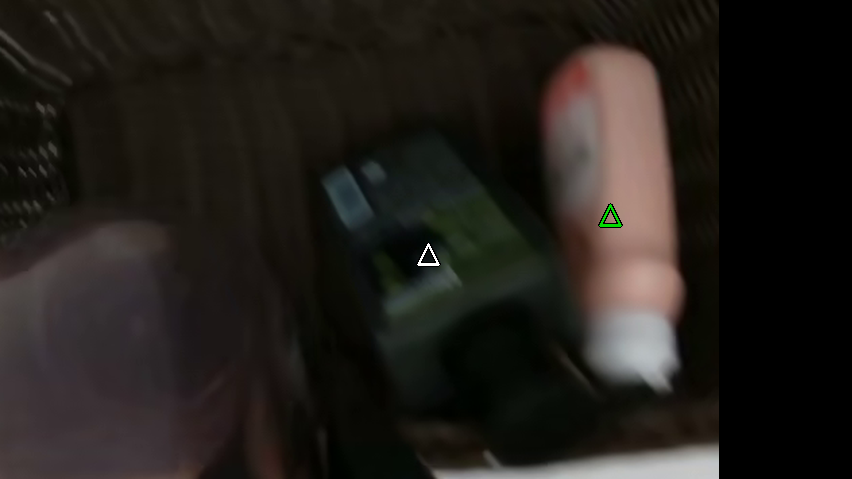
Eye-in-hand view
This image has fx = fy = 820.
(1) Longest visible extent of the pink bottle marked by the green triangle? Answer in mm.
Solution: 116 mm
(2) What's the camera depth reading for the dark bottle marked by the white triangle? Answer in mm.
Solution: 267 mm
